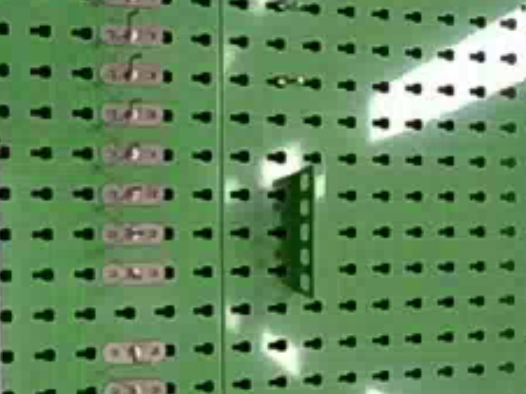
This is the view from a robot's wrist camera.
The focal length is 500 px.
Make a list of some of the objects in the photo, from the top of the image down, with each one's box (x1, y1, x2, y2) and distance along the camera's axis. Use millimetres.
- metal pegboard hook: [123, 142, 142, 163], 699 mm
- green metal bracket: [275, 166, 317, 298], 716 mm

